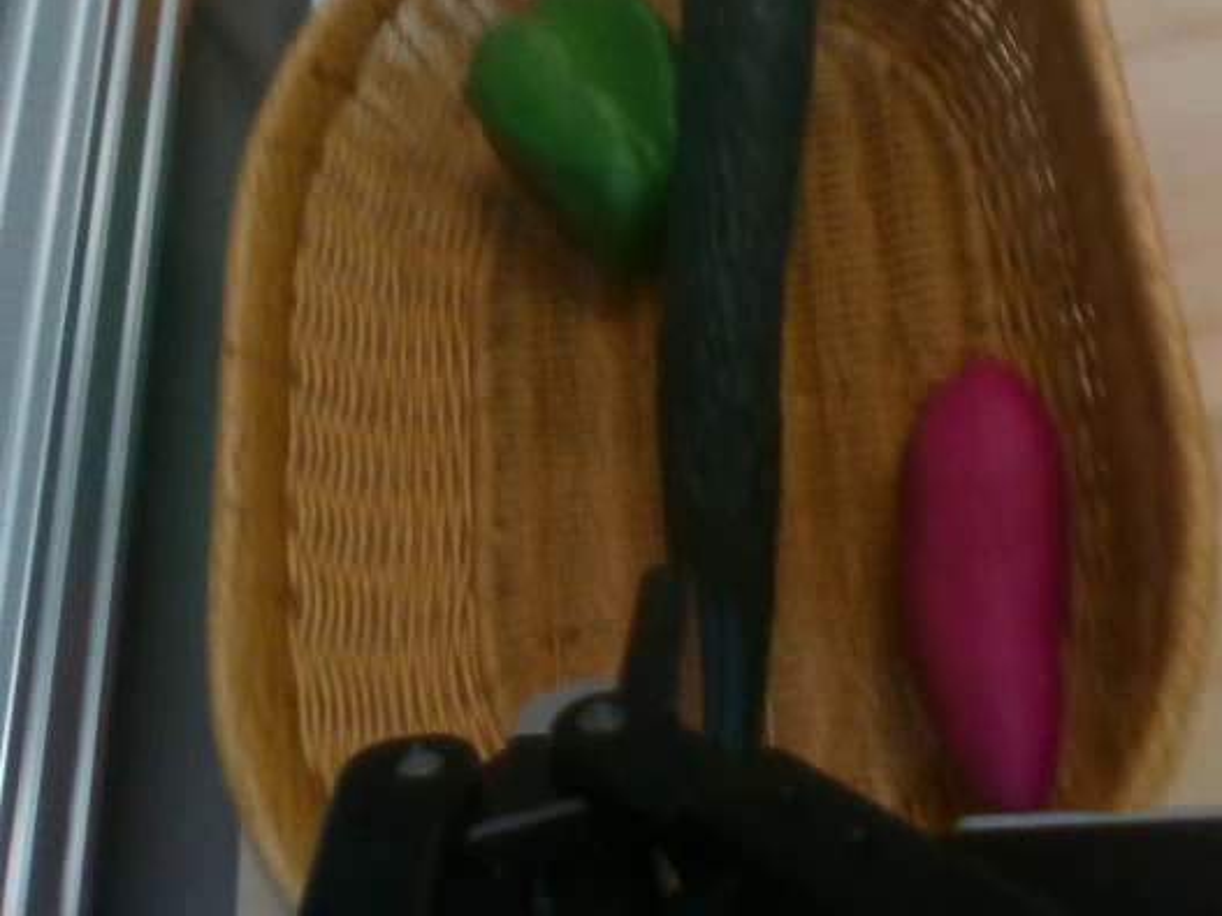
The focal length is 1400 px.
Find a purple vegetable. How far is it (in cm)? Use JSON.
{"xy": [986, 557], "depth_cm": 34.4}
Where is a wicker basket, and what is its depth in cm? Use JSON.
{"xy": [434, 532], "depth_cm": 43.5}
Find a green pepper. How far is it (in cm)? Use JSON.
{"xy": [569, 91], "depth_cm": 41.4}
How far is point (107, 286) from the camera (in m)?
0.66
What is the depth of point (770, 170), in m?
0.38
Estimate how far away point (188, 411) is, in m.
0.71
